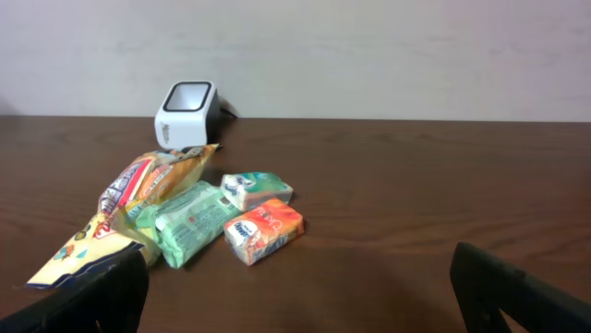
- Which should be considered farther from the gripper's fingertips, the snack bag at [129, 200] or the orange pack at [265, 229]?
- The snack bag
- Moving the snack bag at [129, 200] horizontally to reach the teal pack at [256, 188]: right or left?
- Right
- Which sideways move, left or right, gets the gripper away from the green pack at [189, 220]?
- Right
